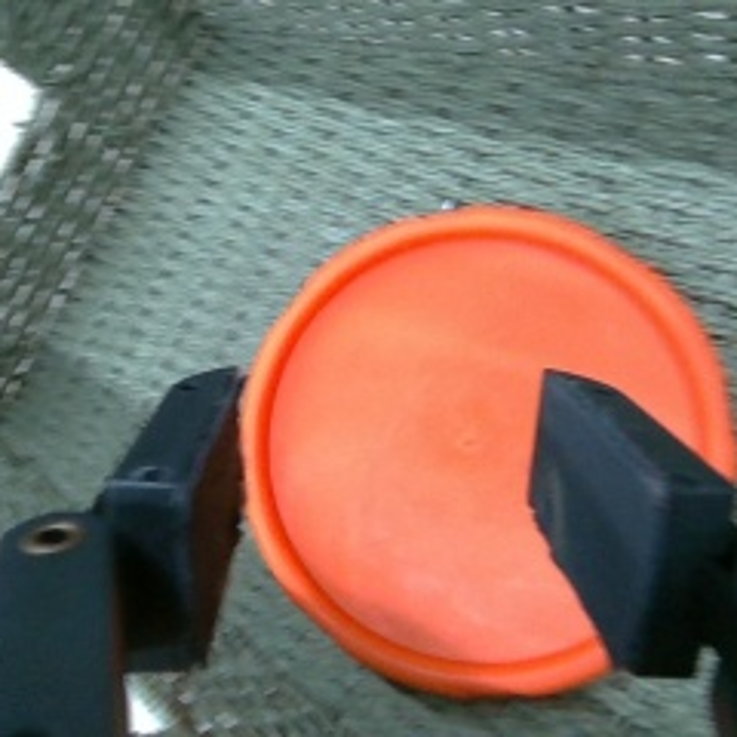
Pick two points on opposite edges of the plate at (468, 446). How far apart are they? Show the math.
True size: about 14.8 cm
Edges: (343, 646), (609, 247)
Size in the image = sqrt((609 - 343)^2 + (646 - 247)^2) = 480 px
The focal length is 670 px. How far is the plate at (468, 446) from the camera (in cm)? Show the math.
Distance from the camera = focal length * true size / size in the image = 670 * 14.8 / 480 = 20.7 cm
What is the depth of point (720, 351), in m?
0.201
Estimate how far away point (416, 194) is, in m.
0.270
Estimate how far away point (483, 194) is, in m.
0.255
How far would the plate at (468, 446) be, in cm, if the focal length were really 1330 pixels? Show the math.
Distance from the camera = focal length * true size / size in the image = 1330 * 14.8 / 480 = 41.0 cm
